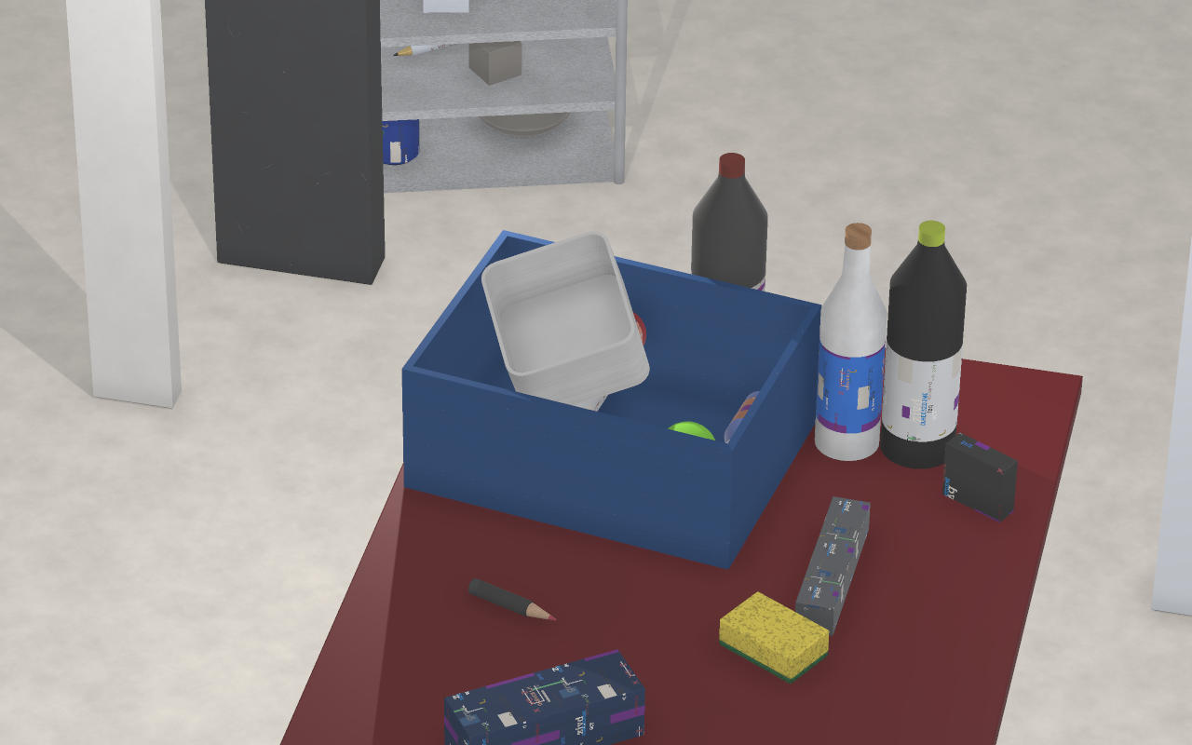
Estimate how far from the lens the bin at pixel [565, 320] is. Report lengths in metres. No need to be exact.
5.2 metres.

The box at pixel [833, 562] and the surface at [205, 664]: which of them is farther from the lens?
The surface at [205, 664].

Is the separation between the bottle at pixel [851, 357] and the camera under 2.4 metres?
No.

